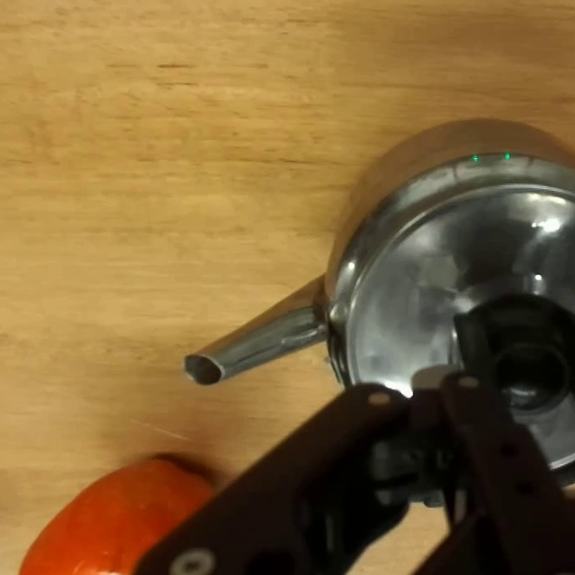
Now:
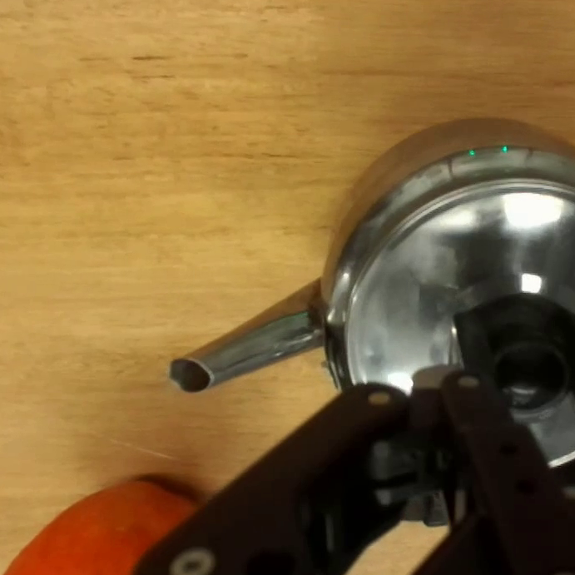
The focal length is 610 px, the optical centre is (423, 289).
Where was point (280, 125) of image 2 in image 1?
[297, 132]
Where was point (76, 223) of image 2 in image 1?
[101, 219]
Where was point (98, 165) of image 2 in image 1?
[123, 165]
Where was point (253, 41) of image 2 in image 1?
[273, 52]
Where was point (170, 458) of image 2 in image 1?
[185, 438]
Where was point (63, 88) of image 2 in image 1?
[91, 93]
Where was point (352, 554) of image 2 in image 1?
on the gripper
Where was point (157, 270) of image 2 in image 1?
[177, 265]
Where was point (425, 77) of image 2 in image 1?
[438, 91]
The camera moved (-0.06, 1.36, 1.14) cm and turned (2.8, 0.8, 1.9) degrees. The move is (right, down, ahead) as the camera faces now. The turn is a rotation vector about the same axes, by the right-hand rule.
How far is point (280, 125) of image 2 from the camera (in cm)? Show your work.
Same point in image 1: (297, 132)
Lens distortion: small
Without the rotation = (297, 132) rotated by (-2.8, -0.8, -1.9) degrees = (285, 167)
Disparity in y = 167 - 125 = 42 px
Pixels from centre = 167 - 289 = -122 px
Depth = (focal length × move down - pixels from centre × move ahead) / disparity = (610 × 1.36 - (-122) × 1.14) / 42 = (829.6 - (-139.08)) / 42 = 968.68 / 42 = 23.1 cm
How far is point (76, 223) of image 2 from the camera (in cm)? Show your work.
Same point in image 1: (101, 219)
Lens distortion: small
Without the rotation = (101, 219) rotated by (-2.8, -0.8, -1.9) degrees = (90, 260)
Disparity in y = 260 - 223 = 37 px
Pixels from centre = 260 - 289 = -29 px
Depth = (focal length × move down - pixels from centre × move ahead) / disparity = (610 × 1.36 - (-29) × 1.14) / 37 = (829.6 - (-33.06)) / 37 = 862.66 / 37 = 23.3 cm
